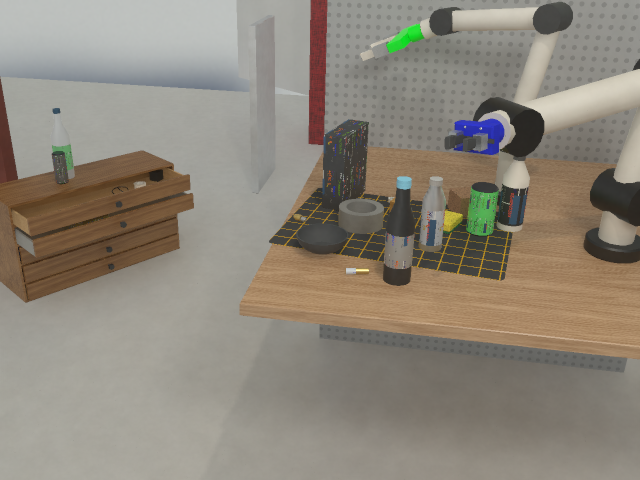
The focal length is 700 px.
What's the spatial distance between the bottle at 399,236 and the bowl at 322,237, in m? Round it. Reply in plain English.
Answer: The distance is about 0.3 m.
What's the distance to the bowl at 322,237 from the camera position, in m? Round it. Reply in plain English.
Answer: That's 1.7 m.
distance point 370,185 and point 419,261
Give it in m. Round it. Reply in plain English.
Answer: About 0.5 m apart.
